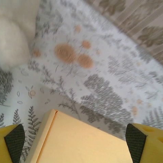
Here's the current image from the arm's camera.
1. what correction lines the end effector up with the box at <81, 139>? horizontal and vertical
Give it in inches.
Right by 0.3in, down by 2.4in.
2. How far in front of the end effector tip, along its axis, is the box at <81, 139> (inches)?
1.7in.
